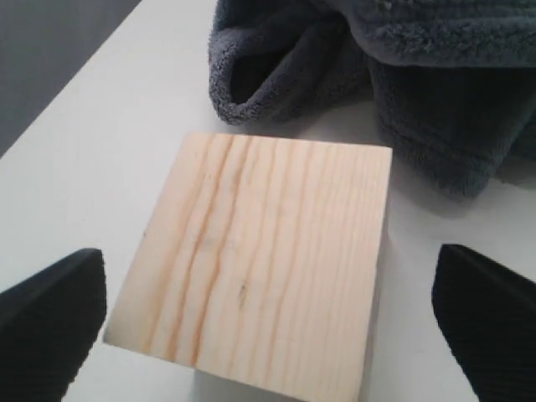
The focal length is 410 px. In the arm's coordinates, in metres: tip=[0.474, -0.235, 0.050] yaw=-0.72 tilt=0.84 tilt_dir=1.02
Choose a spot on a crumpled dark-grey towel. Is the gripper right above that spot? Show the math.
Crumpled dark-grey towel: pixel (393, 76)
Where the gripper would land: (273, 293)
Error right in the image ≈ 0.051 m
Error up in the image ≈ 0.109 m
Image right, in the arm's axes = (cos(yaw), sin(yaw)) = (cos(-0.72), sin(-0.72)) = (0.752, -0.659)
Image up, in the arm's axes = (-sin(yaw), cos(yaw)) = (0.659, 0.752)
Move = error right × image right + error up × image up = 0.051 × (0.752, -0.659) + 0.109 × (0.659, 0.752) = (0.110, 0.048) m
Goal = tip + move = (0.474, -0.235) + (0.110, 0.048) = (0.584, -0.187) m
Distance to move = √(0.110² + 0.048²) = 0.120 m
Lined up (within 0.02 m)? 0.120 ≥ 0.02, so no
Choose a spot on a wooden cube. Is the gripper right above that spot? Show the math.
Wooden cube: pixel (268, 252)
Where the gripper would land: (273, 293)
Error right in the image ≈ -0.002 m
Error up in the image ≈ 0.013 m
Image right, in the arm's axes = (cos(yaw), sin(yaw)) = (cos(-0.72), sin(-0.72)) = (0.752, -0.659)
Image up, in the arm's axes = (-sin(yaw), cos(yaw)) = (0.659, 0.752)
Move = error right × image right + error up × image up = -0.002 × (0.752, -0.659) + 0.013 × (0.659, 0.752) = (0.007, 0.011) m
Goal = tip + move = (0.474, -0.235) + (0.007, 0.011) = (0.481, -0.224) m
Distance to move = √(0.007² + 0.011²) = 0.013 m
Lined up (within 0.02 m)? 0.013 < 0.02, so yes
